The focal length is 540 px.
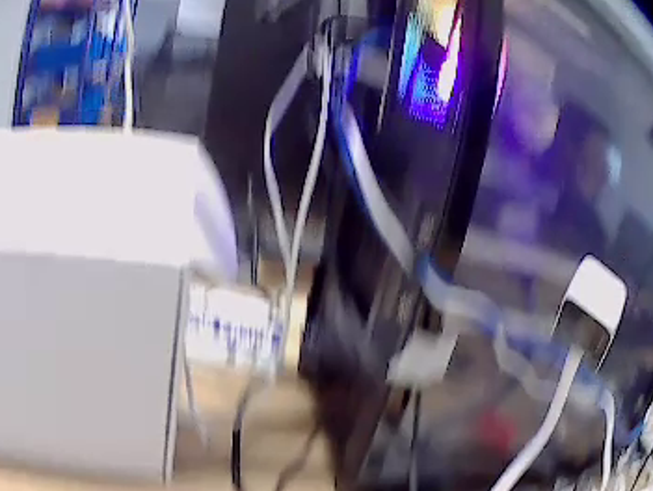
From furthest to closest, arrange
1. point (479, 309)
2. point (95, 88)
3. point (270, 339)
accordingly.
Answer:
point (95, 88)
point (270, 339)
point (479, 309)

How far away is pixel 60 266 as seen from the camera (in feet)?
0.930

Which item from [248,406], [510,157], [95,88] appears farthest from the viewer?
[95,88]

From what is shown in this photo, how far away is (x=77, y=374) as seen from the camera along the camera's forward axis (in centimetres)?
32.2

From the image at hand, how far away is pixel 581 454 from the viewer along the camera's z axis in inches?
18.25

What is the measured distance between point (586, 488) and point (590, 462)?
3.5 centimetres

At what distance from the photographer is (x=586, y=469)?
1.599ft

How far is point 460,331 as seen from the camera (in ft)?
1.101

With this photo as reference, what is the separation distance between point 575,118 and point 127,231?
0.312m

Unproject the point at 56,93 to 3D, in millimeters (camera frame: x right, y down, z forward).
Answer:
(-2213, -1451, 3806)

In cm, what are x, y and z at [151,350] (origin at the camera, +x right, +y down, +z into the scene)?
(-11.3, 6.7, 32.6)

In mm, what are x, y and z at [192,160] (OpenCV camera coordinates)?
(-89, -60, 350)

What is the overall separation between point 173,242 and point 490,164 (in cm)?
19.7

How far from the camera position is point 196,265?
33.0cm

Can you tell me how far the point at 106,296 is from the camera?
11.80 inches

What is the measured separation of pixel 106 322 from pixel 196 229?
8.1cm

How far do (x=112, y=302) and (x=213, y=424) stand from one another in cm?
20.9

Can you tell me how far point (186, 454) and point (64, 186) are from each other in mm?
256

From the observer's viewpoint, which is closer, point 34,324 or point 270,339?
point 34,324

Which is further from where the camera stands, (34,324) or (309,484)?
(309,484)

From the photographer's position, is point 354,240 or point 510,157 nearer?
point 510,157

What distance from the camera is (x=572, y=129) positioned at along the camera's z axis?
0.290 m

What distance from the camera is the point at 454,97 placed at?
28.7 cm
